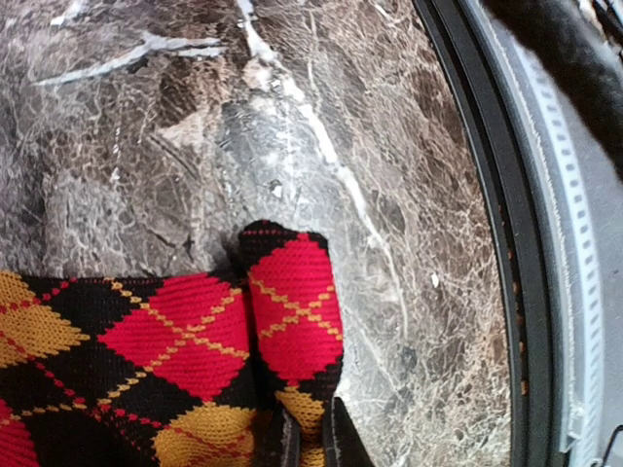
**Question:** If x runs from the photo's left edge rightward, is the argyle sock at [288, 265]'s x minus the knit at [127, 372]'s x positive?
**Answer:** Yes

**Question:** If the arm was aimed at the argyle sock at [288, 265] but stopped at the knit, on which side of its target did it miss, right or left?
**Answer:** Left

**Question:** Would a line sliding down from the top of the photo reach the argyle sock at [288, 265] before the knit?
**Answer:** Yes

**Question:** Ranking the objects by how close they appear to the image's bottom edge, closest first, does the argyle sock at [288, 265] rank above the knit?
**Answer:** No

